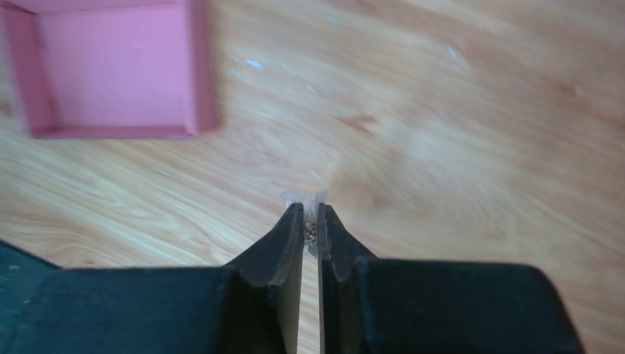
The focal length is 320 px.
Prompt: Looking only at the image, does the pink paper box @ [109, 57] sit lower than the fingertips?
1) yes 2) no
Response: 2

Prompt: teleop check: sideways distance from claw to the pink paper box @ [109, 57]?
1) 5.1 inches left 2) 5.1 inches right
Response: 1

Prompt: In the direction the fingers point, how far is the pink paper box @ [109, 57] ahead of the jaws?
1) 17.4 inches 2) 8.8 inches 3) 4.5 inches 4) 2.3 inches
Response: 3

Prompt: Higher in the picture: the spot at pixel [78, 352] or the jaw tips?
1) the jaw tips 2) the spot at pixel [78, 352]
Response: 1

